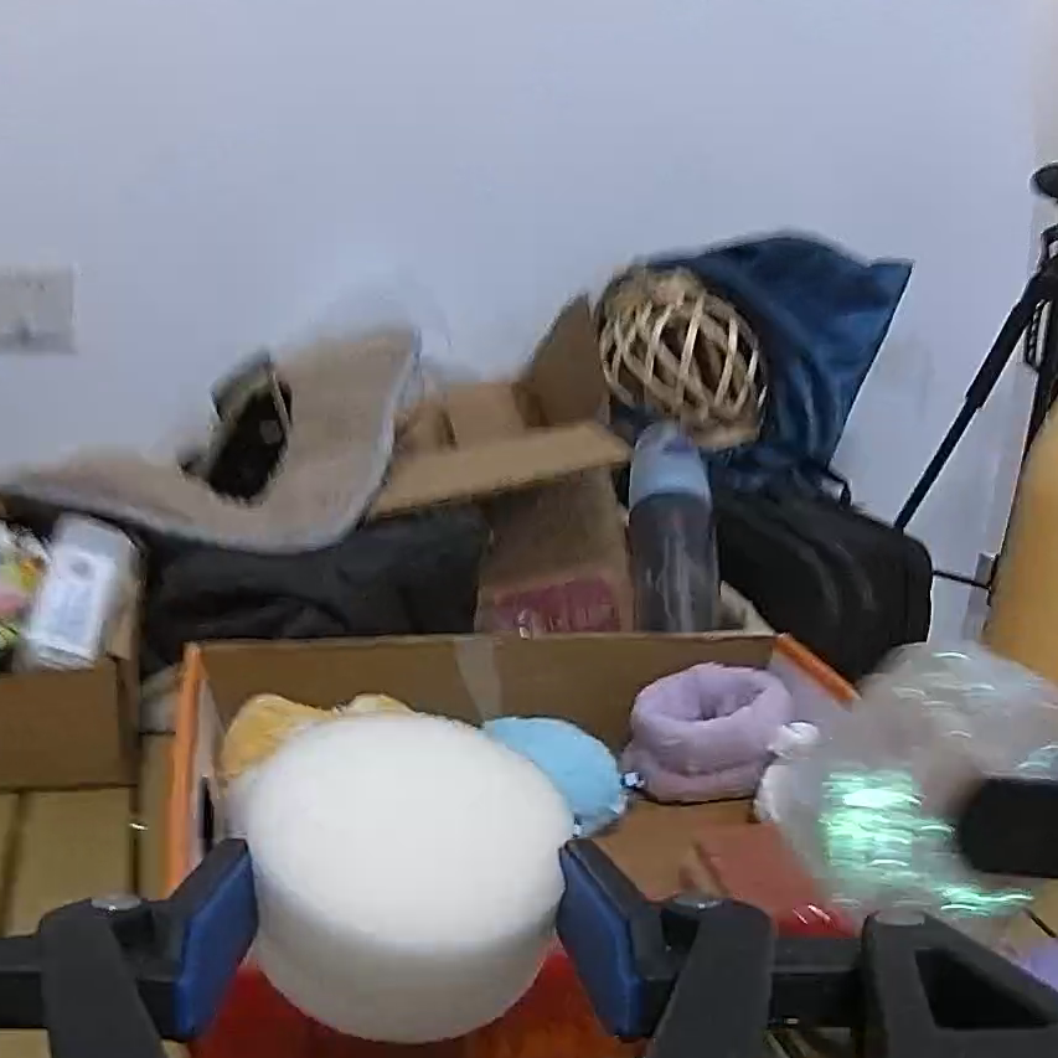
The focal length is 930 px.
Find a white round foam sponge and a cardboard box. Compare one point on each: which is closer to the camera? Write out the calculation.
White round foam sponge: pixel (404, 845), depth ≈ 14.2 cm
Cardboard box: pixel (53, 727), depth ≈ 42.5 cm
Comparison: 14.2 < 42.5
Closer to the camera: white round foam sponge
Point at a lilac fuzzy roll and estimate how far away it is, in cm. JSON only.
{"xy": [701, 727], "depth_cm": 43.8}
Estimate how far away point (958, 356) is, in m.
1.18
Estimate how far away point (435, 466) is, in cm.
65.4
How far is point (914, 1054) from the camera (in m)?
0.06
